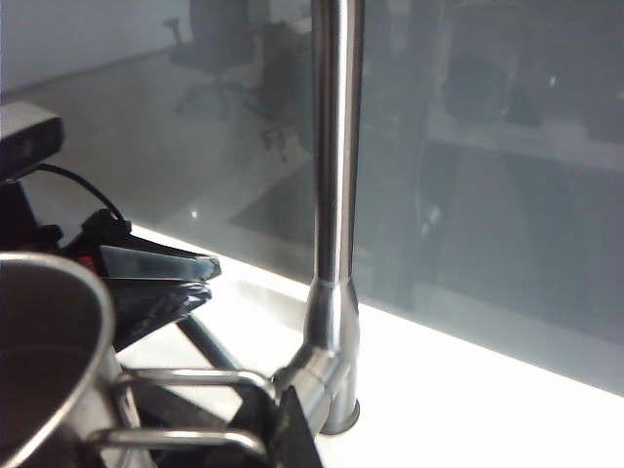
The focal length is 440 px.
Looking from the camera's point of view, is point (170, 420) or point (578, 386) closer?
point (578, 386)

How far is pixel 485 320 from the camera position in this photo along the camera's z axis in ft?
1.086

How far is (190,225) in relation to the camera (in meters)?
0.438

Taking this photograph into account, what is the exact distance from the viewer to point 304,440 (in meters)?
0.081

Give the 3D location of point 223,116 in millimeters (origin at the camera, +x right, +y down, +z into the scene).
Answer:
(-74, -91, 348)

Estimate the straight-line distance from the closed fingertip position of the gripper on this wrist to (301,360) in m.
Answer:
0.204

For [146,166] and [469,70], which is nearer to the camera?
[469,70]

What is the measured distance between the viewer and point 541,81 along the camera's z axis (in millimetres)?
236

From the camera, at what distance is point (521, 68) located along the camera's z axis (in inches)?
9.36

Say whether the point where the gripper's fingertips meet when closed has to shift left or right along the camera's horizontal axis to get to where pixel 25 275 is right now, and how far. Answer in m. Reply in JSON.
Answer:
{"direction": "left", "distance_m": 0.061}

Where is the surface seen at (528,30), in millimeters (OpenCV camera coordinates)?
(108, -103, 227)

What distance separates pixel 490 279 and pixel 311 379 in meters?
0.142

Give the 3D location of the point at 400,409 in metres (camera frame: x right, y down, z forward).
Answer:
(0.067, 0.143, 0.359)

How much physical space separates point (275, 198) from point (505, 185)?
17.8cm

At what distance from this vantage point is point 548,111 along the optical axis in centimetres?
24.2

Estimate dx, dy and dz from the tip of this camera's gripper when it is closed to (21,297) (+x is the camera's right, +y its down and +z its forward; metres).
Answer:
(-0.064, -0.021, 0.014)

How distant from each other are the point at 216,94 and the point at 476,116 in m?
0.191

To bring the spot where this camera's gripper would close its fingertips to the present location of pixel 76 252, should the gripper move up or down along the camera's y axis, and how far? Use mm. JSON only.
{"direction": "up", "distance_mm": 26}

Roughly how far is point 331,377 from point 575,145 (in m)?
0.199

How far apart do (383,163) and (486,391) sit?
0.641ft

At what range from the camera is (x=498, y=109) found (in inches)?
9.98

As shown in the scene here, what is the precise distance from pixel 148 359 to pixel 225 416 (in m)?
0.099

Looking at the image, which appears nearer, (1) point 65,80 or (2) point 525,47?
(2) point 525,47

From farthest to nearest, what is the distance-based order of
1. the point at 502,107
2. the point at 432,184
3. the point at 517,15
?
the point at 432,184
the point at 502,107
the point at 517,15

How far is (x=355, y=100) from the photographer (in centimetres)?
22.1

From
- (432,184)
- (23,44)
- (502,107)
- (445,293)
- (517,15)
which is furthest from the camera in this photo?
(23,44)

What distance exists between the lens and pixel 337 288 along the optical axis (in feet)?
0.921
